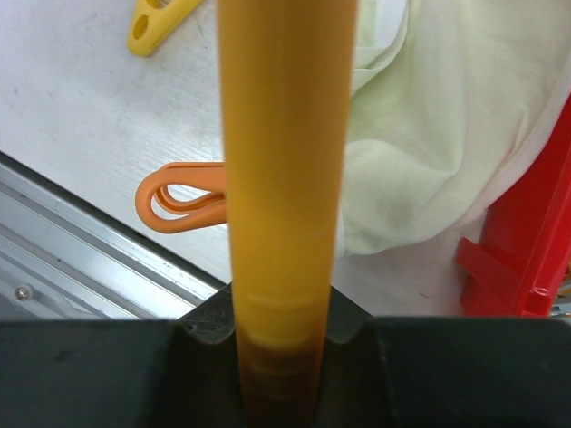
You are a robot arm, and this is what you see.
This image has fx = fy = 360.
Q1. How far do you reckon the yellow clothespin seen at (161, 19) is from point (393, 267)? A rough figure will do.
A1. about 8 inches

Q2. Give the depth of the yellow clothespin seen at (161, 19) relative to the camera. A rough figure will do.
A2. about 8 inches

Q3. Point (488, 141) is less than 8.4 inches from camera, true? Answer yes or no.
A3. yes

